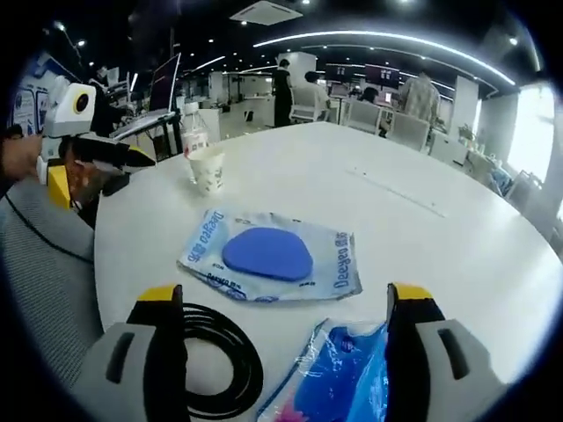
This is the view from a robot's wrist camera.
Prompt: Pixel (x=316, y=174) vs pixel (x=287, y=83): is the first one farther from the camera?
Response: no

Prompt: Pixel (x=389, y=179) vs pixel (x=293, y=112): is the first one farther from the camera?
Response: no

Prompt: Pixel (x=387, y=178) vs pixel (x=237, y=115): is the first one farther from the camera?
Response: no

